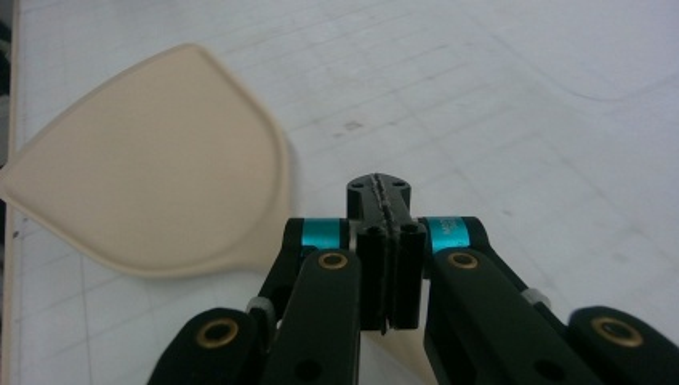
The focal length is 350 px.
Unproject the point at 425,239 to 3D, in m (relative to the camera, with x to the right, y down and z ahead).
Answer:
(0.018, 0.010, 0.074)

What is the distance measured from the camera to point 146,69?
209mm

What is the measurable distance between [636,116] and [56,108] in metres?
0.311

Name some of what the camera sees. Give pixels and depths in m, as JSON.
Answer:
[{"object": "blade", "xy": [160, 161], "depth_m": 0.172}]

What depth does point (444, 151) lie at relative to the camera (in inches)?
6.60

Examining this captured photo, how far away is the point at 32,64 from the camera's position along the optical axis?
217 mm

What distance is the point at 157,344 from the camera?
0.418 feet

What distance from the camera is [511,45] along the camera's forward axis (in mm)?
208

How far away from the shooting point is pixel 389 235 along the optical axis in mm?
75

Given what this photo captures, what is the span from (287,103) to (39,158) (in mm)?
130

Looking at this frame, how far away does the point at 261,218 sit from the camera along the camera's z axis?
152 mm

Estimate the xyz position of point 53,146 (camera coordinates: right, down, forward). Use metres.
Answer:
(-0.149, -0.023, 0.180)

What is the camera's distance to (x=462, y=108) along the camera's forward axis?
0.597 feet

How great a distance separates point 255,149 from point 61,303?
101mm

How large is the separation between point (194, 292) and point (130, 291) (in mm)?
26

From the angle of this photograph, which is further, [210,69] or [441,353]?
[210,69]

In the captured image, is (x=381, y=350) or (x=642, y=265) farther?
(x=642, y=265)

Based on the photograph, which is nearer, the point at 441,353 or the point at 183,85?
the point at 441,353
